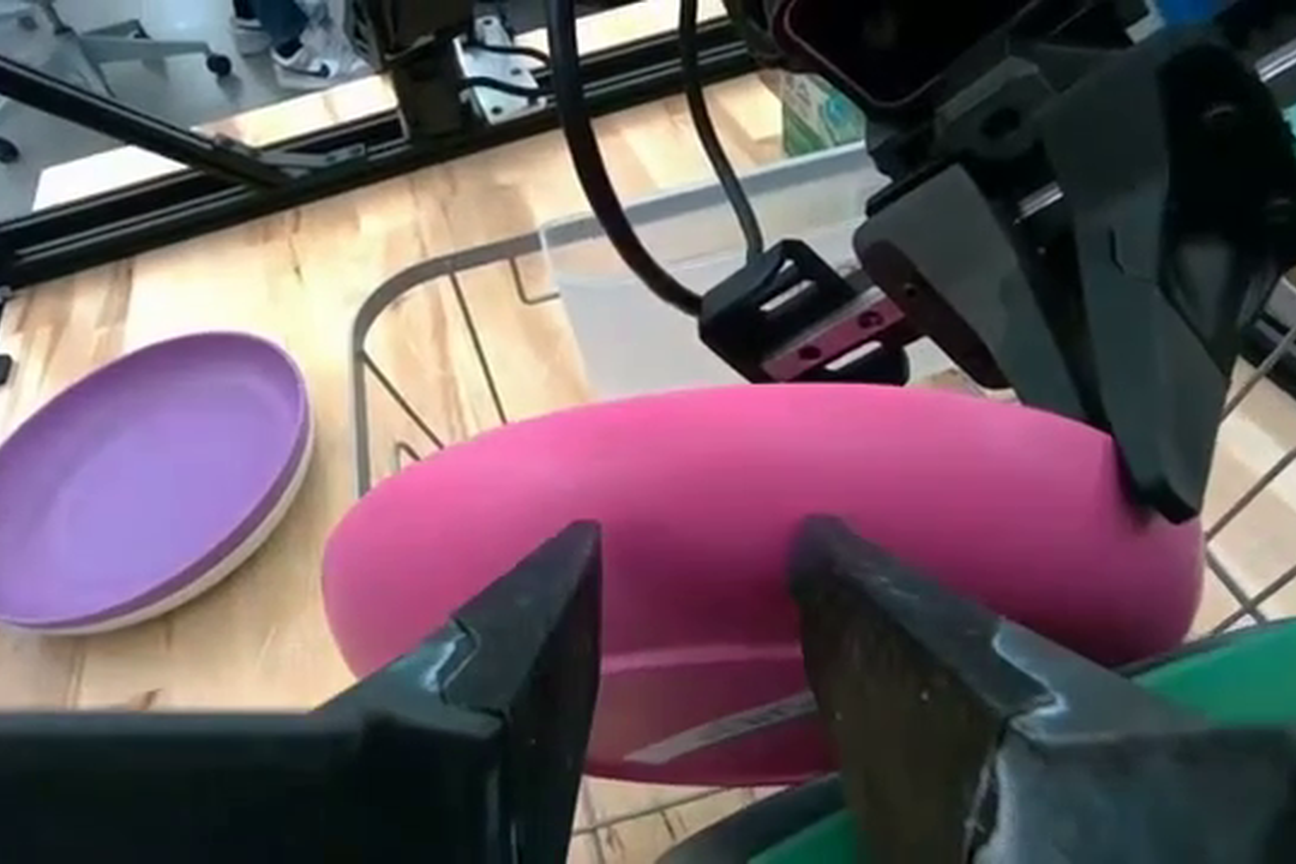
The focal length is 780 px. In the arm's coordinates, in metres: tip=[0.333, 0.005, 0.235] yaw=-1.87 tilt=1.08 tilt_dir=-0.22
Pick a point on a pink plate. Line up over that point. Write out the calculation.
Pink plate: pixel (752, 565)
Spot straight below the gripper: (702, 560)
Offset right in the image ≈ 0.006 m
Offset up in the image ≈ 0.000 m
Image right, in the arm's axes = (cos(yaw), sin(yaw)) = (cos(-1.87), sin(-1.87)) = (-0.295, -0.956)
Image up, in the arm's axes = (-sin(yaw), cos(yaw)) = (0.956, -0.295)
Move = offset right * image right + offset up * image up = 0.006 * (-0.295, -0.956) + 0.000 * (0.956, -0.295) = (-0.002, -0.006) m
Goal = tip + move = (0.333, 0.005) + (-0.002, -0.006) = (0.331, -0.001) m
Distance to move = sqrt((-0.002)^2 + (-0.006)^2) = 0.006 m
Lined up already (within 0.02 m)? 0.006 < 0.02, so yes
